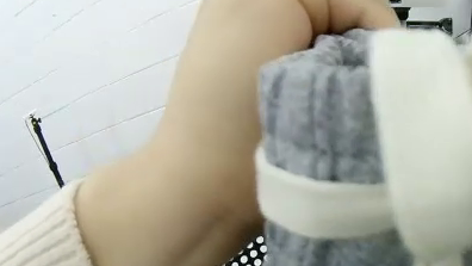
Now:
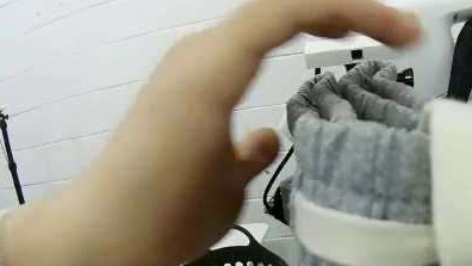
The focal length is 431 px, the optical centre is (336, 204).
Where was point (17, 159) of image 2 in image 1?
[56, 158]
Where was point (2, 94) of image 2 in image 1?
[31, 99]
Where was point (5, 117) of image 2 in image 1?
[38, 121]
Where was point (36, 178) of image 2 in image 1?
[78, 173]
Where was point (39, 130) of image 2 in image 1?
[75, 125]
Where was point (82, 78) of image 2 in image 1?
[108, 68]
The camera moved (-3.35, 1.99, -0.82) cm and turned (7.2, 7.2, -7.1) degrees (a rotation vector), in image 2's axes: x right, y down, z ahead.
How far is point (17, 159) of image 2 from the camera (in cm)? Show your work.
In image 1: (56, 158)
Lens distortion: too large to triangulate
Depth ~ 175.7 cm
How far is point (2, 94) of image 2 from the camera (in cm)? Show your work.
In image 1: (31, 99)
Lens distortion: too large to triangulate
Depth ~ 164.4 cm
